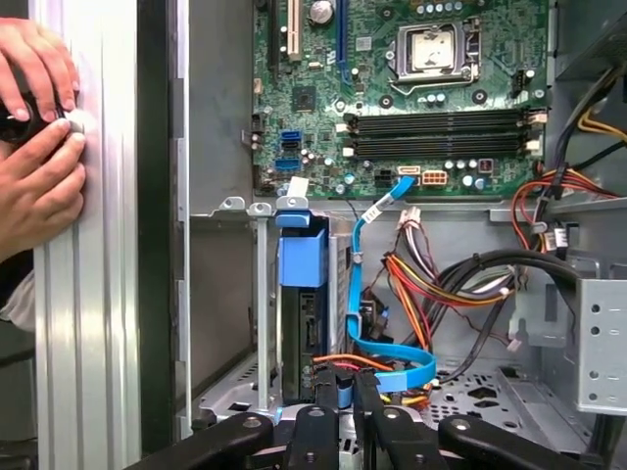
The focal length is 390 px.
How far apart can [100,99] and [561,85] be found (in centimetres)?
44.7

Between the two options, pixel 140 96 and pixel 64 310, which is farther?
pixel 64 310

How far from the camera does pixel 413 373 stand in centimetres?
17.7

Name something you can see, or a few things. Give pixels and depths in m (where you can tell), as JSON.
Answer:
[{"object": "disk", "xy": [302, 313], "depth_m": 0.213}, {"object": "looping blue cable", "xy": [392, 353]}]

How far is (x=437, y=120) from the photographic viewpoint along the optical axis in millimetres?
322

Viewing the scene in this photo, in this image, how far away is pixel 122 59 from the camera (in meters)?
0.409

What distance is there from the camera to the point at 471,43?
1.040 ft

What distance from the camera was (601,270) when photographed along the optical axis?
224 millimetres

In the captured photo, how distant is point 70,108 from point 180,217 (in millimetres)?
308

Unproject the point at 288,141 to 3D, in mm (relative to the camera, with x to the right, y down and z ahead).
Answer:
(-22, -88, 347)

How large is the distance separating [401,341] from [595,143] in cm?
23.0

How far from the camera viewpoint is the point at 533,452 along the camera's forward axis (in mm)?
96

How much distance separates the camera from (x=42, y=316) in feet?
1.441

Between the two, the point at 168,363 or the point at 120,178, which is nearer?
the point at 168,363

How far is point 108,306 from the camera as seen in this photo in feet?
1.391

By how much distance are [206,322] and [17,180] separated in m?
0.267

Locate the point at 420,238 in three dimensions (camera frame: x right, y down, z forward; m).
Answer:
(0.093, -0.001, 0.337)
